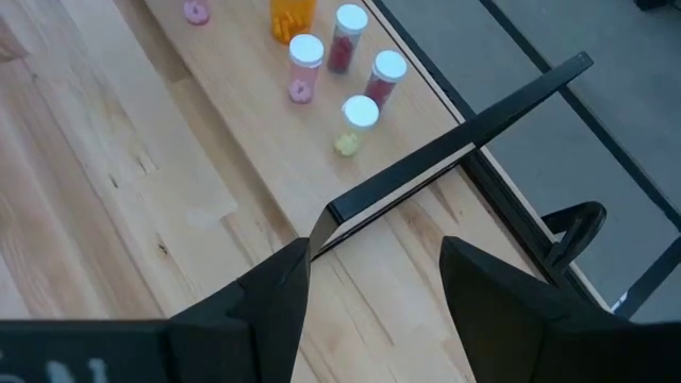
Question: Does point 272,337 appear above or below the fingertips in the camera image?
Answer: Below

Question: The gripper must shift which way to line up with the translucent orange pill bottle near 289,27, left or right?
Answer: Left

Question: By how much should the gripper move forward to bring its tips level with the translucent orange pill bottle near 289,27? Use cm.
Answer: 25.8 cm

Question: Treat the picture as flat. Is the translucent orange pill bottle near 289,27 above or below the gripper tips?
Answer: Above

